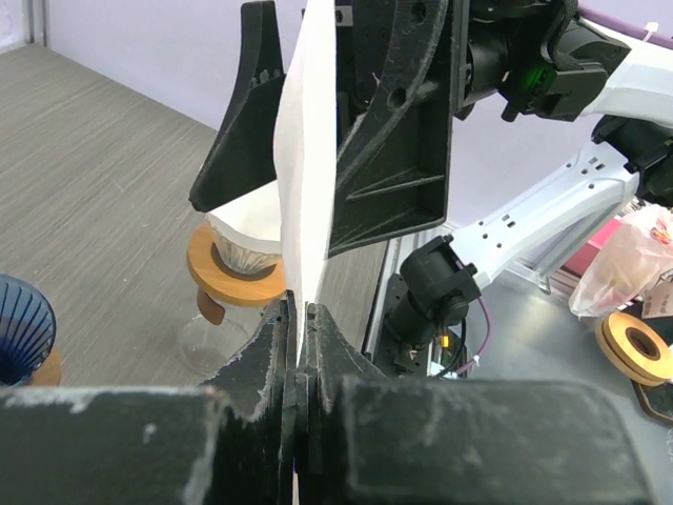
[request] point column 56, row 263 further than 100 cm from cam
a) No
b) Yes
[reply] a) No
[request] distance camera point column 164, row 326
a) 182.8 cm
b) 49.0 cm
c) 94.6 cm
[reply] b) 49.0 cm
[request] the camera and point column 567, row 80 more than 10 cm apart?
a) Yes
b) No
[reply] a) Yes
